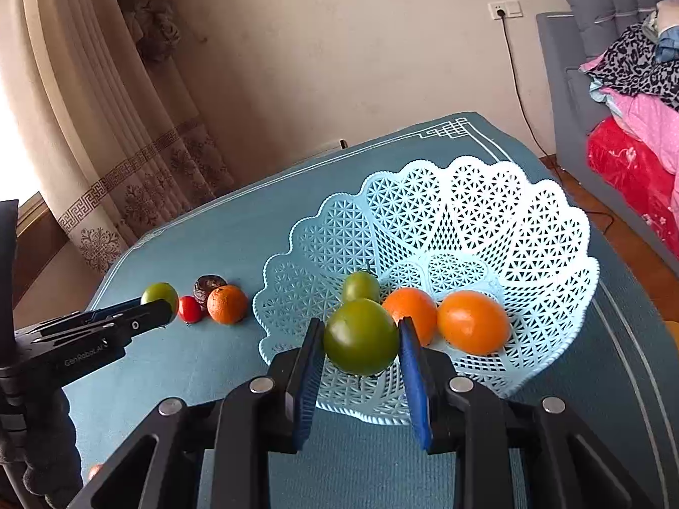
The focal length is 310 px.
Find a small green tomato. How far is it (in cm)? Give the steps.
Pixel: (360, 287)
Endpoints: (342, 286), (379, 287)
Apparent span = √((379 − 342)² + (287 − 286)²) = 37 px
Actual span ≈ 2.7 cm
Depth = focal length × actual span ÷ apparent span = 310 × 2.7 ÷ 37 = 22.6 cm
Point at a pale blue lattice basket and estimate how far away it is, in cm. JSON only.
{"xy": [530, 218], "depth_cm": 20.0}
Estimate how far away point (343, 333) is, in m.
0.107
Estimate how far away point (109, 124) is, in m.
0.621
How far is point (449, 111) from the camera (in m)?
1.350
